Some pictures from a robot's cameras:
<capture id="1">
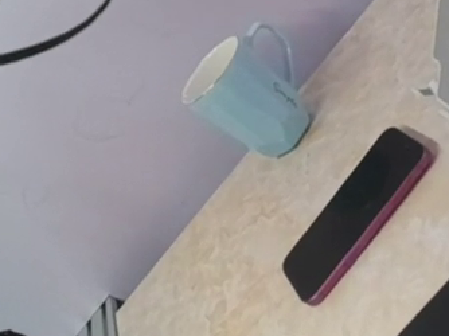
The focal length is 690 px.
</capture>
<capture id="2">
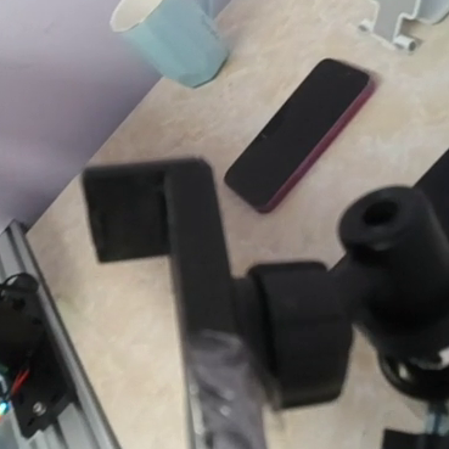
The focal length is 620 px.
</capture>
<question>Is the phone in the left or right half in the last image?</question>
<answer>right</answer>
